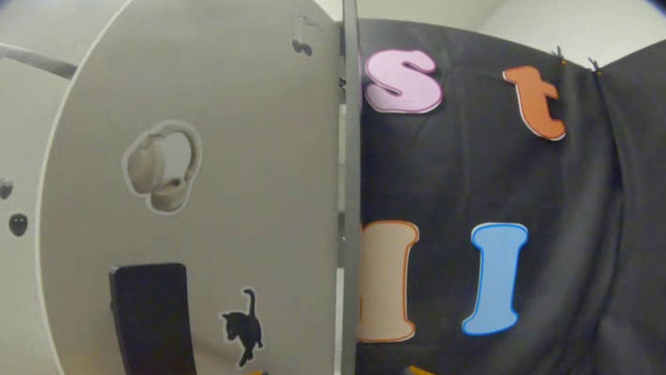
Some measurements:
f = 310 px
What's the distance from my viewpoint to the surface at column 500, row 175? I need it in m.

The estimated depth of the surface at column 500, row 175 from the camera is 0.640m.

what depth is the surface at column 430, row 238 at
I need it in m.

In this image, the depth of the surface at column 430, row 238 is roughly 0.629m.

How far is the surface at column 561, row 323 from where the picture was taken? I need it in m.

Relative to the camera, the surface at column 561, row 323 sits at a depth of 0.548m.

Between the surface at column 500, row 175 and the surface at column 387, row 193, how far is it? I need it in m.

The actual distance between the surface at column 387, row 193 and the surface at column 500, row 175 is close to 0.285m.

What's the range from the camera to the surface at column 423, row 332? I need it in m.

The range from the camera to the surface at column 423, row 332 is 0.593m.

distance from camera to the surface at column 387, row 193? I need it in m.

The camera sees the surface at column 387, row 193 at a depth of 0.655m.

